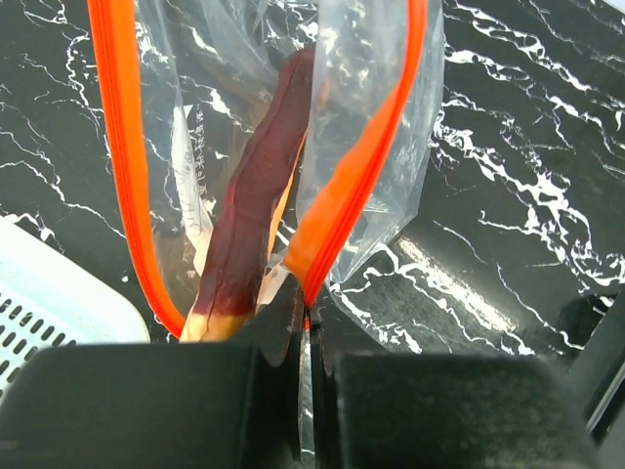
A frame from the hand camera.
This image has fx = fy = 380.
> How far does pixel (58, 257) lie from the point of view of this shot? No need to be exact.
18 centimetres
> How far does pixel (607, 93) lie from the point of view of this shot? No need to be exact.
37 centimetres
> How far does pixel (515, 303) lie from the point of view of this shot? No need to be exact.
30 centimetres
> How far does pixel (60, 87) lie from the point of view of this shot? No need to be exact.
33 centimetres
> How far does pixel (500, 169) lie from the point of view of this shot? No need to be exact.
33 centimetres
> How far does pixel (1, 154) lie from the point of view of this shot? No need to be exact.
31 centimetres
